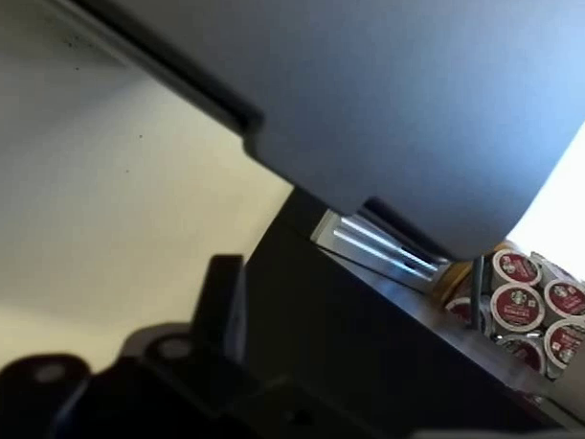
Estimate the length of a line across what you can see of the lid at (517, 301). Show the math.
Actual span ≈ 4.9 cm
Edge pixels: (517, 284), (517, 332)
Span in the image = 332 - 284 = 48 px
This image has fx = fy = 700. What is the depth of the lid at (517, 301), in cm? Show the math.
Depth = focal length * actual span / span in the image = 700 * 4.9 / 48 = 71.5 cm
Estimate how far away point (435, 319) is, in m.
0.499
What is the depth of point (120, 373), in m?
0.116
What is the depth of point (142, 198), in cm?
41.3
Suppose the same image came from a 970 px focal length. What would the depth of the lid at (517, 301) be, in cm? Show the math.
Depth = focal length * actual span / span in the image = 970 * 4.9 / 48 = 99.0 cm
